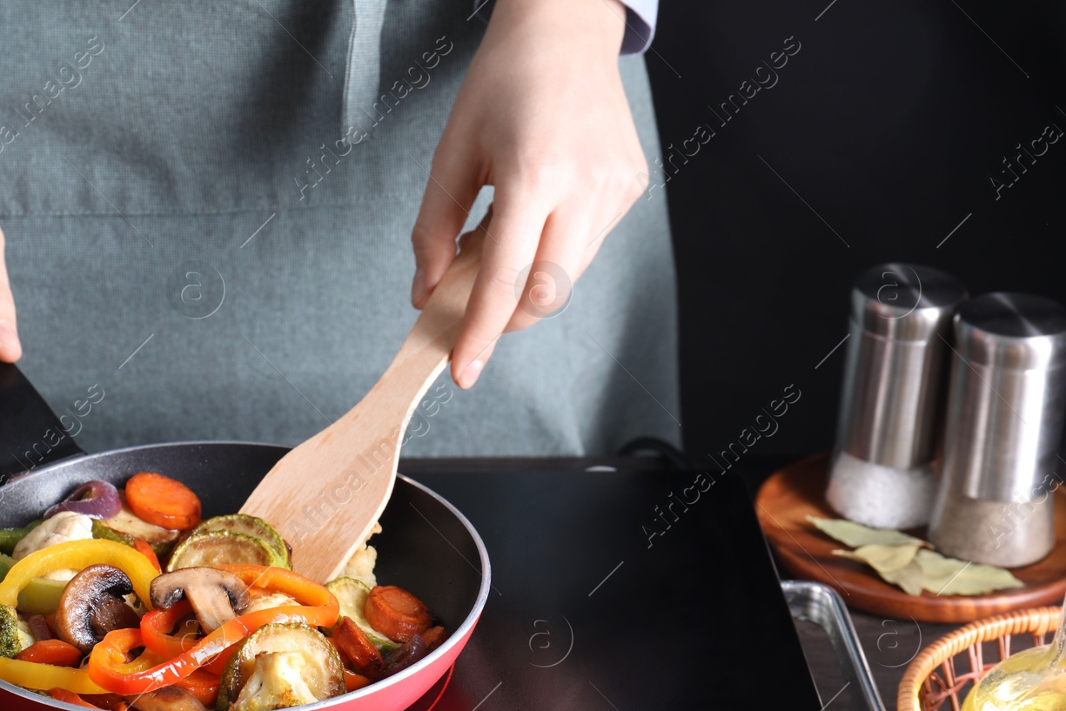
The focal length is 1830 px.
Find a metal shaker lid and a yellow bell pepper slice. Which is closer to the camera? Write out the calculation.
Metal shaker lid: at (905, 301), depth ≈ 86.9 cm
Yellow bell pepper slice: at (14, 589), depth ≈ 70.7 cm
Comparison: 70.7 < 86.9
Closer to the camera: yellow bell pepper slice
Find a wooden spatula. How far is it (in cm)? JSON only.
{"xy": [363, 439], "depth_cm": 76.9}
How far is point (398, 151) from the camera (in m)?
1.008
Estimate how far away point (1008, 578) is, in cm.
85.4
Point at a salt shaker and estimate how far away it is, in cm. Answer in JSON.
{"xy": [892, 396], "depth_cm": 88.5}
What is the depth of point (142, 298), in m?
1.036
